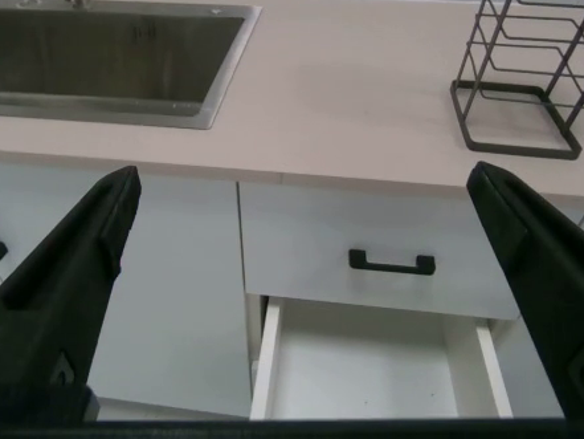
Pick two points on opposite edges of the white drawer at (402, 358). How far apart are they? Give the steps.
Real size ≈ 32.2 cm
Opposite edges: (260, 358), (495, 358)
Size in the image = 495 - 260 = 235 px
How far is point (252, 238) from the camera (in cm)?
53.0
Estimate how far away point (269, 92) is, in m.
0.57
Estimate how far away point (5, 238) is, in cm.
58.9
